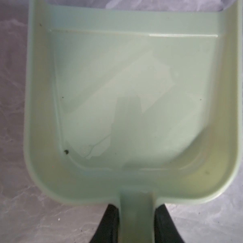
**In this photo, does the pale green dustpan located at x=136, y=94 lie less than 0.06 meters from the point the shot was taken from?**
no

**Compute the depth of the spot at x=216, y=233 in camera coordinates. [meters]**
Roughly 0.108 meters from the viewpoint.

**Which one is deeper in the image, the spot at x=98, y=86 or the spot at x=19, y=224?**
The spot at x=19, y=224, I'd say.

**For the log: distance between the spot at x=95, y=65 and the pale green dustpan located at x=136, y=94 in meters?**
The distance is about 0.035 meters.

**The spot at x=182, y=37 to the spot at x=172, y=121, how far in meters?**
approx 0.055 meters

**Estimate depth: the spot at x=182, y=37. [meters]**
Its depth is about 0.089 meters.

